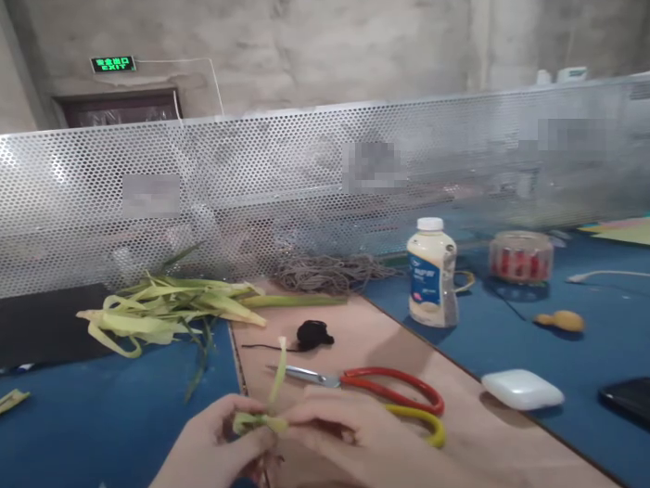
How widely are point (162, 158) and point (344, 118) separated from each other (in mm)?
407

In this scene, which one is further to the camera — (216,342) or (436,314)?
(436,314)

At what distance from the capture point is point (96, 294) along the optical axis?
0.549 m

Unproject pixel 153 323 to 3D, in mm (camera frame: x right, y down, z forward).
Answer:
(-274, 176, 440)

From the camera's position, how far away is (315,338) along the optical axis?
476mm

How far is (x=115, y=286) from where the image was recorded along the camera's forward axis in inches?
22.68

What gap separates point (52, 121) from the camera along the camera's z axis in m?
1.696

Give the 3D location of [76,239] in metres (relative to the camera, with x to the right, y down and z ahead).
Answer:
(-0.514, -0.003, 0.504)

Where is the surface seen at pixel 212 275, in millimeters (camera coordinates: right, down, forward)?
(-259, 101, 660)

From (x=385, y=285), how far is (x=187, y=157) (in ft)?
1.750

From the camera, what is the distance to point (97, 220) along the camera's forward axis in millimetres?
509

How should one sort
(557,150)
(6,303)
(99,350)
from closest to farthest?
(99,350), (6,303), (557,150)

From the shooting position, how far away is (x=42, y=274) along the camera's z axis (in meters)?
0.506

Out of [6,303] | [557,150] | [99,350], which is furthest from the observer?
[557,150]

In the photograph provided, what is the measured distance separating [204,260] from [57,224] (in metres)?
0.329

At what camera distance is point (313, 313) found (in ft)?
1.885

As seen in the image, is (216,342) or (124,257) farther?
(124,257)

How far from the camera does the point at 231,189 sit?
1.950 feet

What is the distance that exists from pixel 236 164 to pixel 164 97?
226.6 centimetres

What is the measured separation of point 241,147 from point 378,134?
320 mm

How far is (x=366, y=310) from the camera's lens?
1.902 ft

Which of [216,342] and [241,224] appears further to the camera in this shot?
[241,224]

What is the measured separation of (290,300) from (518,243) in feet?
1.480
